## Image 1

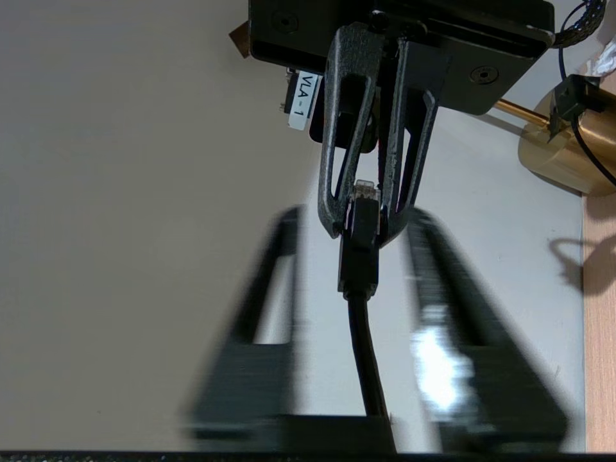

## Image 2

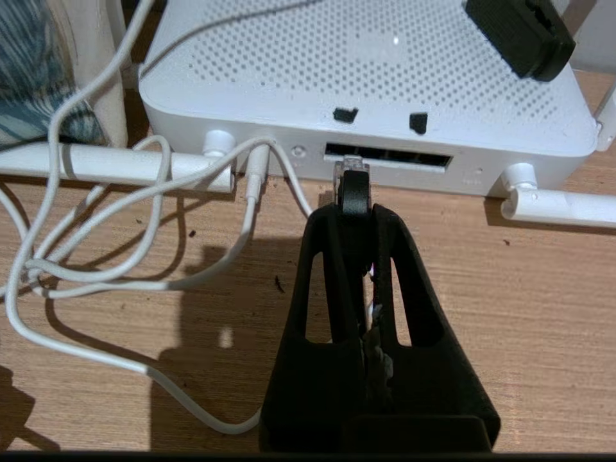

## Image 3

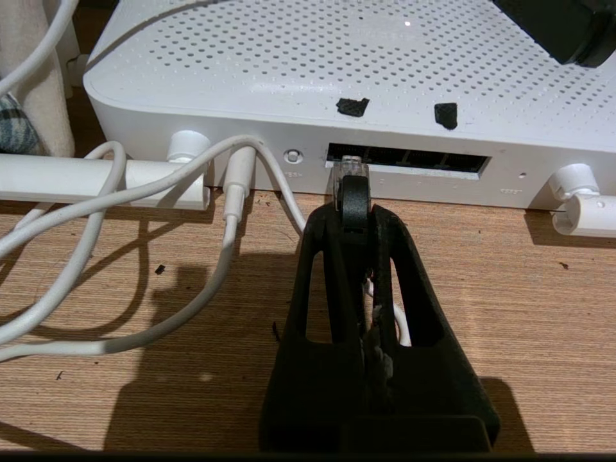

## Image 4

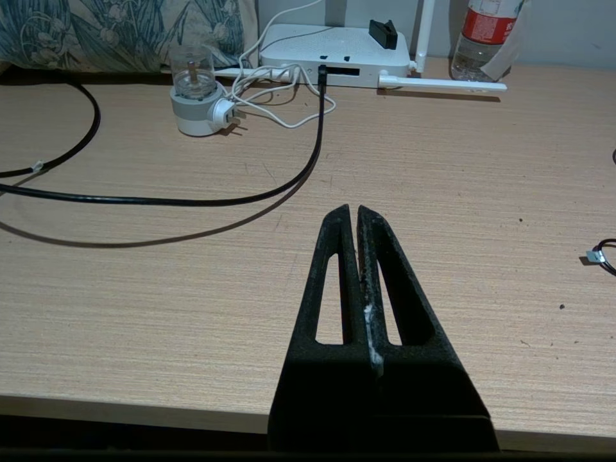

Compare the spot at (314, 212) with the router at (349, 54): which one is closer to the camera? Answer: spot at (314, 212)
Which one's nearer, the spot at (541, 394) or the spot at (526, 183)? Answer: spot at (541, 394)
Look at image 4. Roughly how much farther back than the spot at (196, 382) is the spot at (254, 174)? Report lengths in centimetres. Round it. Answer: 16
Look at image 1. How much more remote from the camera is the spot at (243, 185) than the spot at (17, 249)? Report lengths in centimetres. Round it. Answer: 8
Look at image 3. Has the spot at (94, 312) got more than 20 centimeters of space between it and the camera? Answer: no
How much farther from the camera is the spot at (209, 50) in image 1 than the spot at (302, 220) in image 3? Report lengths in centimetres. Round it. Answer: 35
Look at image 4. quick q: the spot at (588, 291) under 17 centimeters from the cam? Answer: no
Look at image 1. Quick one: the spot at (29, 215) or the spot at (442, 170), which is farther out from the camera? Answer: spot at (442, 170)
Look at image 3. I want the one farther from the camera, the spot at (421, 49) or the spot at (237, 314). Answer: spot at (421, 49)
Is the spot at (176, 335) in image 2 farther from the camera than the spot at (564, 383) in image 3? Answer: yes
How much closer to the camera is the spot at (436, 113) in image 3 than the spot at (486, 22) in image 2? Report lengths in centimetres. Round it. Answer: 7
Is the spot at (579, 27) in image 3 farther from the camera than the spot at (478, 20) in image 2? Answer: no
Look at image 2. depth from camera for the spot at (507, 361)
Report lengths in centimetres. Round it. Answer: 16
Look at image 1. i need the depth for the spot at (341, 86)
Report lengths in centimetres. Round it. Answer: 14
